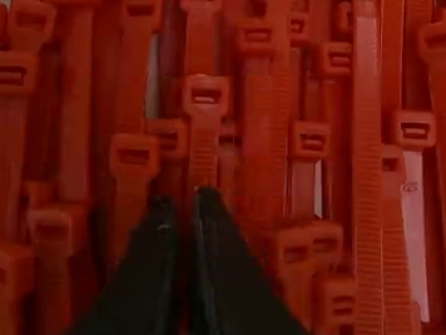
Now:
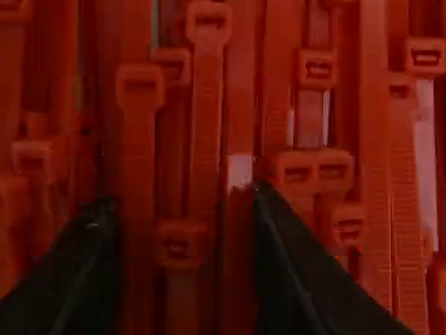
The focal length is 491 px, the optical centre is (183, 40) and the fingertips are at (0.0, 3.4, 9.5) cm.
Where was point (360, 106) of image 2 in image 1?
[352, 179]
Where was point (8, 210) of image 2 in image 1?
[12, 284]
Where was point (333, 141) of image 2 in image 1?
[326, 214]
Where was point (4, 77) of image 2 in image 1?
[6, 149]
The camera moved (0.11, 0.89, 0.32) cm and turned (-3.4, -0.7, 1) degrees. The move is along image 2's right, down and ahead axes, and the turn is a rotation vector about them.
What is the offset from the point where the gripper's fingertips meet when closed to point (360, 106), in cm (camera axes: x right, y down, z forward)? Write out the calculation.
In image 1: (352, 179)
Lens distortion: small
Corrected for the turn = (352, 179) rotated by (3.4, 0.7, -1) degrees = (358, 146)
Shift in y = 146 − 106 = 40 px
Pixels from centre = 146 − 40 = 106 px
Depth = (focal length × move down − pixels from centre × move ahead) / shift = (491 × 0.89 − 106 × 0.32) / 40 = (436.99 − 33.92) / 40 = 403.07 / 40 = 10.1 cm
Right of the camera = (x − centre x) × depth / focal length = (360 − 183) × 10.1 / 491 = 3.6 cm
Down from the camera = (y − centre y) × depth / focal length = (106 − 40) × 10.1 / 491 = 1.4 cm
Offset = (right, down, depth) − fingertips = (3.6, 1.4, 10.1) − (0.0, 3.4, 9.5) = (3.6, -2.0, 0.6) cm
If I closed now, would that point be between the fingertips? maybe
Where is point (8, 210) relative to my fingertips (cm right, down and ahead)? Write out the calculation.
In image 1: (12, 284)
Lens distortion: small
Corrected for the turn = (12, 284) rotated by (3.4, 0.7, -1) degrees = (27, 251)
Shift in y = 251 − 210 = 41 px
Pixels from centre = 251 − 40 = 211 px
Depth = (focal length × move down − pixels from centre × move ahead) / shift = (491 × 0.89 − 211 × 0.32) / 41 = (436.99 − 67.52) / 41 = 369.47 / 41 = 9.0 cm
Right of the camera = (x − centre x) × depth / focal length = (8 − 183) × 9.0 / 491 = -3.2 cm
Down from the camera = (y − centre y) × depth / focal length = (210 − 40) × 9.0 / 491 = 3.1 cm
Offset = (right, down, depth) − fingertips = (-3.2, 3.1, 9.0) − (0.0, 3.4, 9.5) = (-3.2, -0.3, -0.5) cm
If I closed now, would that point be between the fingertips? maybe
